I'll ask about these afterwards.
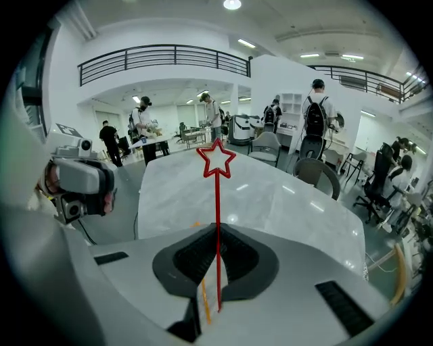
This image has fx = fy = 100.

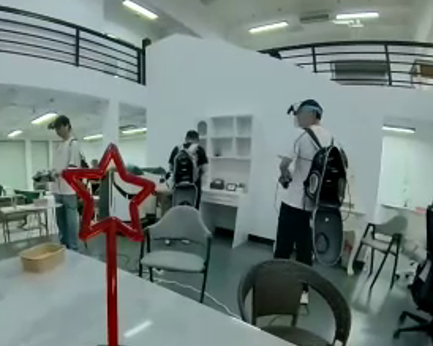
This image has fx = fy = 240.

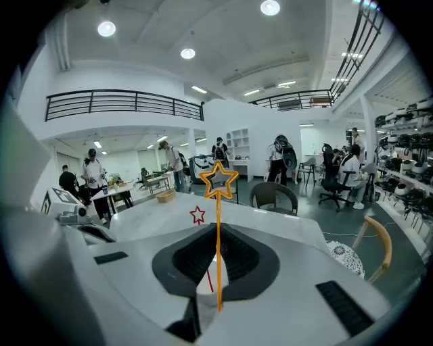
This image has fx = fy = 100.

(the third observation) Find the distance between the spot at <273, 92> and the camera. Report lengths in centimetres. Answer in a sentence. I'd say 561.8 centimeters.
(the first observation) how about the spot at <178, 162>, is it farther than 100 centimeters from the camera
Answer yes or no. No
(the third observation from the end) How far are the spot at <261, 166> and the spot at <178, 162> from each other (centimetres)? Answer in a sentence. My estimate is 53.5 centimeters.
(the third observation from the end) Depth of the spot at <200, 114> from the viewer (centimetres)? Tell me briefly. Around 489.3 centimeters.
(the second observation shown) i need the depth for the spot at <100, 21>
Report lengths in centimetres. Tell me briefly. Maybe 426.8 centimeters.
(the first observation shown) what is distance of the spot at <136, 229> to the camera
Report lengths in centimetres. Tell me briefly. About 106.4 centimeters.
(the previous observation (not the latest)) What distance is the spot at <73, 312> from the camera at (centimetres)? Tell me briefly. Somewhere near 42.5 centimeters.
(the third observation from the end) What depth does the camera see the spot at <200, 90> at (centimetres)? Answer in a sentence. The camera is 379.1 centimeters from the spot at <200, 90>.
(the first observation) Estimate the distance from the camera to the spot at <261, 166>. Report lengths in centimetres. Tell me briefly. Maybe 57.3 centimeters.
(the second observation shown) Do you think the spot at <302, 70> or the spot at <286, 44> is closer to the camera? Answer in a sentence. The spot at <302, 70> is closer.
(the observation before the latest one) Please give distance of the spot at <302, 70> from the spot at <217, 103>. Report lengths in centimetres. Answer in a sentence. The distance is about 133.8 centimeters.
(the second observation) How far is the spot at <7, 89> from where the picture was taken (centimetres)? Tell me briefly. Estimated at 263.1 centimeters.
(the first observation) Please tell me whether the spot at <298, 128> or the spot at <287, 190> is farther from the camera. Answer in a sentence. My answer is the spot at <298, 128>.
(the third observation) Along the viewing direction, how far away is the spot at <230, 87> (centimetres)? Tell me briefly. Around 590.8 centimeters.
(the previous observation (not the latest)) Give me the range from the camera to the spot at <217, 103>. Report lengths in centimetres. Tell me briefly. About 404.3 centimeters.
